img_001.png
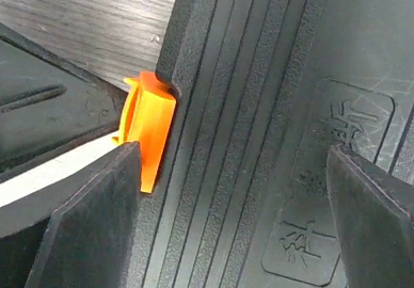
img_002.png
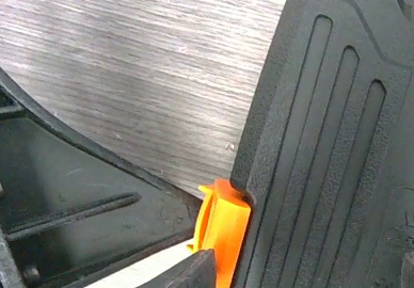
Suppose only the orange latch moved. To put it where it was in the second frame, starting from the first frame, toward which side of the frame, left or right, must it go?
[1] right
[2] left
1
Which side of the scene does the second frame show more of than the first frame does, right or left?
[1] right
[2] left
2
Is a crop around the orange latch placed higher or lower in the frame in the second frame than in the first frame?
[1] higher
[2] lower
2
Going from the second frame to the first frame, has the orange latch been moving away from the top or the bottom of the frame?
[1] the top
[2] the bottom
2
